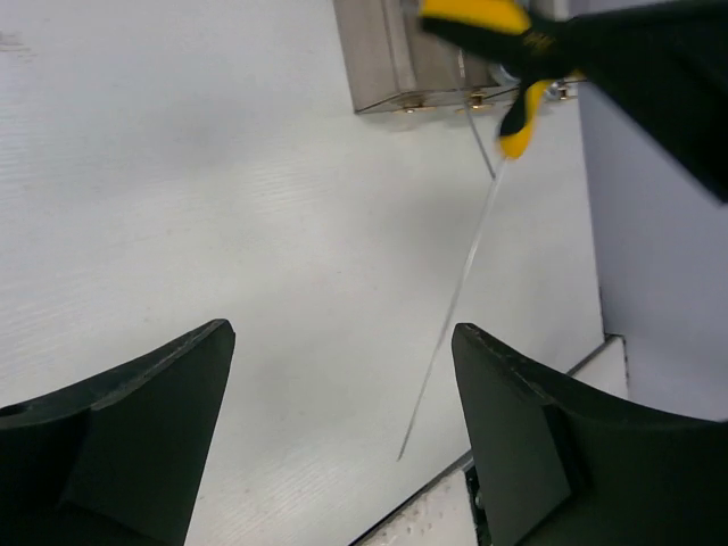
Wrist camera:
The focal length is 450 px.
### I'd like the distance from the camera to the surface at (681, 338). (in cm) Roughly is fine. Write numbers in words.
sixty-four centimetres

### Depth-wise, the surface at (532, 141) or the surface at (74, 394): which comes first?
the surface at (74, 394)

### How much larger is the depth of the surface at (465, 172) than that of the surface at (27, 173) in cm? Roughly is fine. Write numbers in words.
twenty-two centimetres

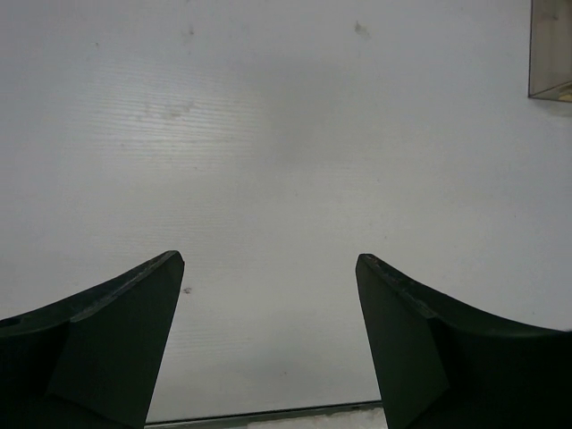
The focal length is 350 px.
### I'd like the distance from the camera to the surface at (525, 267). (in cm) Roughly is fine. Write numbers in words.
forty-five centimetres

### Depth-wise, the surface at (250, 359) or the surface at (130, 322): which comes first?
the surface at (130, 322)

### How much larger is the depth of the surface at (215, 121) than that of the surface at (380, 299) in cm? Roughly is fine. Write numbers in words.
twenty-six centimetres

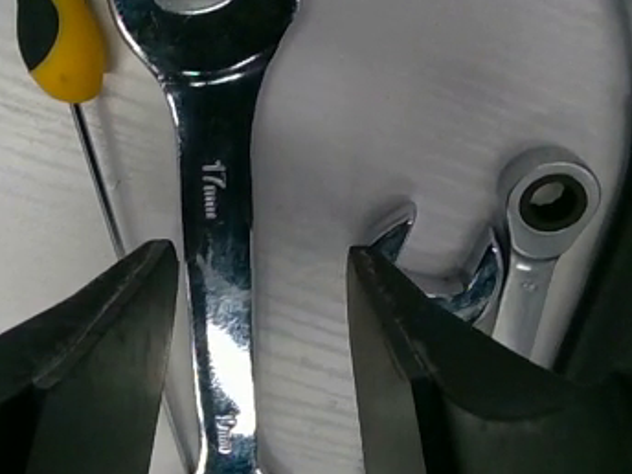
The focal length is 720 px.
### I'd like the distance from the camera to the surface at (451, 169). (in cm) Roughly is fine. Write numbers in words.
fifteen centimetres

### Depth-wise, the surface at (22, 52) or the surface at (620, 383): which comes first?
the surface at (620, 383)

